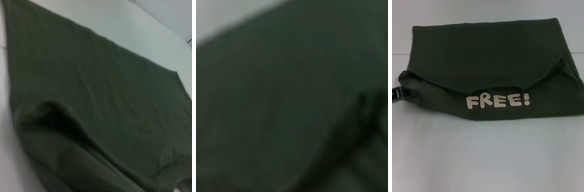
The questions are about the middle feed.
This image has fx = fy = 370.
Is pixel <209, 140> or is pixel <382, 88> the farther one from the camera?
pixel <209, 140>
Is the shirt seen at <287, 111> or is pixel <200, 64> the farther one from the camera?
pixel <200, 64>
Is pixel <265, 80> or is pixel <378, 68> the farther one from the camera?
pixel <265, 80>
